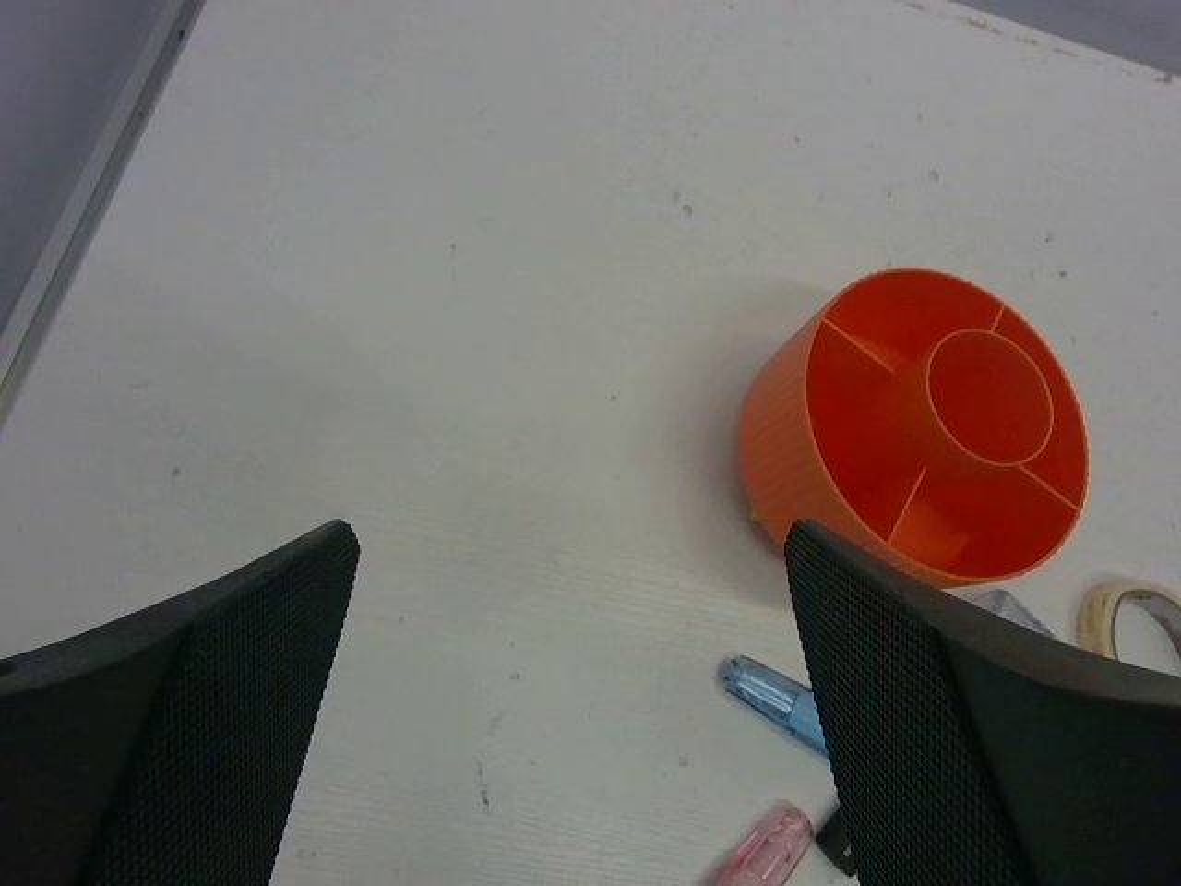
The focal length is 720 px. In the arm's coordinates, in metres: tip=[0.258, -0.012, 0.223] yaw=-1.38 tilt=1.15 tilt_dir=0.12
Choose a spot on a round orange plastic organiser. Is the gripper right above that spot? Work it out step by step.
Round orange plastic organiser: pixel (912, 423)
Where the gripper would land: (508, 630)
Error right in the picture ≈ 0.158 m
Error up in the picture ≈ 0.079 m
Picture right, in the arm's axes = (cos(yaw), sin(yaw)) = (cos(-1.38), sin(-1.38)) = (0.190, -0.982)
Picture up, in the arm's axes = (-sin(yaw), cos(yaw)) = (0.982, 0.190)
Move = error right * picture right + error up * picture up = 0.158 * (0.190, -0.982) + 0.079 * (0.982, 0.190) = (0.108, -0.140) m
Goal = tip + move = (0.258, -0.012) + (0.108, -0.140) = (0.366, -0.152) m
Distance to move = sqrt(0.108^2 + (-0.140)^2) = 0.177 m
Lined up (within 0.02 m)? 0.177 >= 0.02, so no
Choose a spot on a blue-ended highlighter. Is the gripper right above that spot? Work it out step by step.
Blue-ended highlighter: pixel (768, 691)
Where the gripper would land: (508, 630)
Error right in the picture ≈ 0.128 m
Error up in the picture ≈ -0.028 m
Picture right, in the arm's axes = (cos(yaw), sin(yaw)) = (cos(-1.38), sin(-1.38)) = (0.190, -0.982)
Picture up, in the arm's axes = (-sin(yaw), cos(yaw)) = (0.982, 0.190)
Move = error right * picture right + error up * picture up = 0.128 * (0.190, -0.982) + (-0.028) * (0.982, 0.190) = (-0.003, -0.131) m
Goal = tip + move = (0.258, -0.012) + (-0.003, -0.131) = (0.255, -0.143) m
Distance to move = sqrt((-0.003)^2 + (-0.131)^2) = 0.131 m
Lined up (within 0.02 m)? 0.131 >= 0.02, so no
